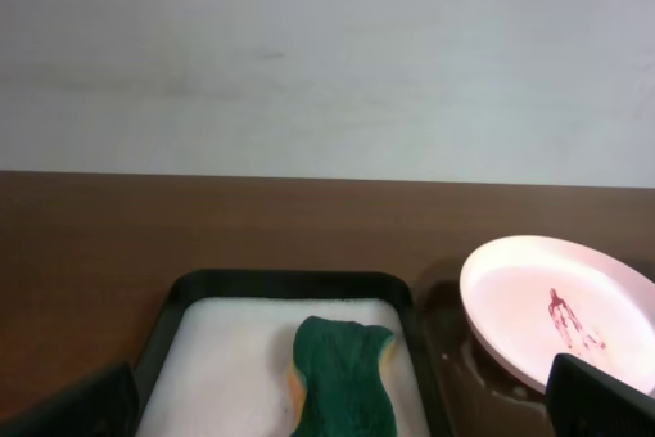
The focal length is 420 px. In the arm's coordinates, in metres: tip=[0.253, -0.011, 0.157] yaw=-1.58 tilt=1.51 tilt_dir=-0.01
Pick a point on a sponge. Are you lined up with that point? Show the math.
Sponge: pixel (339, 405)
Where the gripper would land, going straight down: below the image
Gap right in the image ≈ 0.006 m
Gap up in the image ≈ 0.099 m
Image right, in the arm's axes = (cos(yaw), sin(yaw)) = (cos(-1.58), sin(-1.58)) = (-0.009, -1.000)
Image up, in the arm's axes = (-sin(yaw), cos(yaw)) = (1.000, -0.009)
Move = gap right × image right + gap up × image up = 0.006 × (-0.009, -1.000) + 0.099 × (1.000, -0.009) = (0.099, -0.007) m
Target = tip + move = (0.253, -0.011) + (0.099, -0.007) = (0.352, -0.018) m
Length of the move = √(0.099² + (-0.007)²) = 0.099 m
Lined up (within 0.02 m)? 0.099 ≥ 0.02, so no
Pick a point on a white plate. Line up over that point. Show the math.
White plate: pixel (569, 325)
Where the gripper would land, going straight down: below the image
Gap right in the image ≈ 0.200 m
Gap up in the image ≈ 0.202 m
Image right, in the arm's axes = (cos(yaw), sin(yaw)) = (cos(-1.58), sin(-1.58)) = (-0.009, -1.000)
Image up, in the arm's axes = (-sin(yaw), cos(yaw)) = (1.000, -0.009)
Move = gap right × image right + gap up × image up = 0.200 × (-0.009, -1.000) + 0.202 × (1.000, -0.009) = (0.200, -0.202) m
Target = tip + move = (0.253, -0.011) + (0.200, -0.202) = (0.453, -0.213) m
Length of the move = √(0.200² + (-0.202)²) = 0.284 m
Lined up to begin with (within 0.02 m)? 0.284 ≥ 0.02, so no
